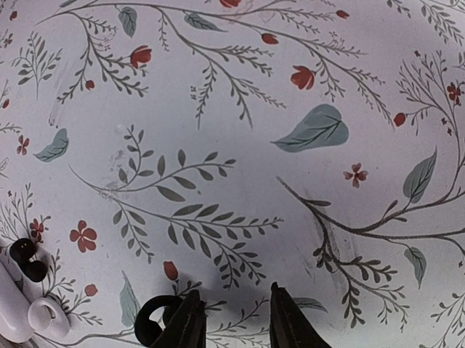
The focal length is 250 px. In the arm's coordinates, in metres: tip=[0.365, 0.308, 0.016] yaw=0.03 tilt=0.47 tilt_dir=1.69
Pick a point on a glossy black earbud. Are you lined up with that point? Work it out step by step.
Glossy black earbud: at (27, 250)
Spot straight below the gripper: (237, 290)
Gap right in the image ≈ -0.114 m
Gap up in the image ≈ 0.012 m
Image right, in the arm's axes = (cos(yaw), sin(yaw)) = (cos(0.03), sin(0.03)) = (1.000, 0.030)
Image up, in the arm's axes = (-sin(yaw), cos(yaw)) = (-0.030, 1.000)
Move = gap right × image right + gap up × image up = -0.114 × (1.000, 0.030) + 0.012 × (-0.030, 1.000) = (-0.114, 0.009) m
Target = tip + move = (0.365, 0.308) + (-0.114, 0.009) = (0.251, 0.317) m
Distance to move = √((-0.114)² + 0.009²) = 0.114 m
Lined up (within 0.02 m)? 0.114 ≥ 0.02, so no
